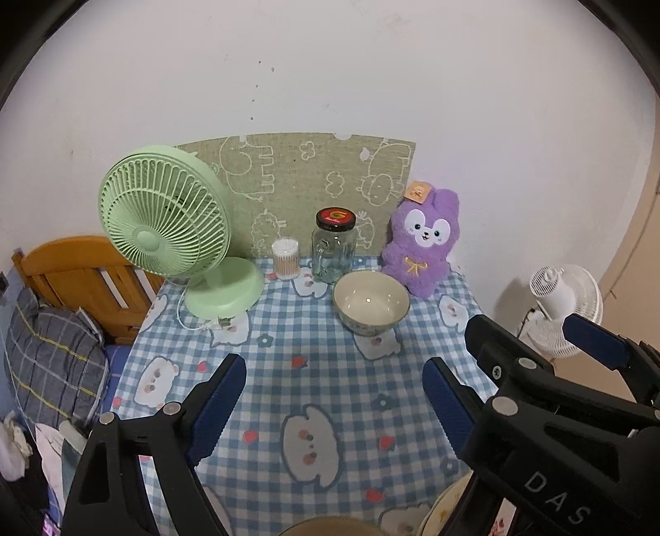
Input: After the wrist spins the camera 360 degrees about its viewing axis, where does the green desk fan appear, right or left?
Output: left
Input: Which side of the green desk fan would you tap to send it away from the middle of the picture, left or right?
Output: right
